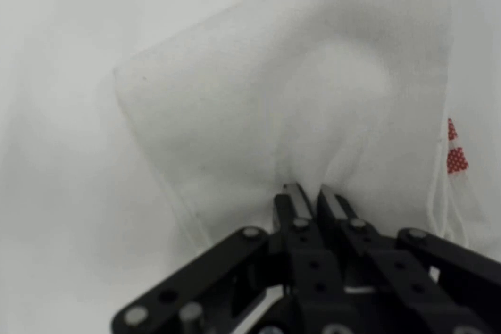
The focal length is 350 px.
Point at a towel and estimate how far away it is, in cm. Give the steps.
Location: (290, 93)
Edges: (131, 127), (447, 121)
Span in pixels = √((447 − 131)² + (127 − 121)²) = 316 px
True span ≈ 14.5 cm
Distance = focal length × true span / span in pixels = 350 × 14.5 / 316 = 16.1 cm
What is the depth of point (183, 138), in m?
0.169
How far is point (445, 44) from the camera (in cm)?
14.1
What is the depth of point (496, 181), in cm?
17.2
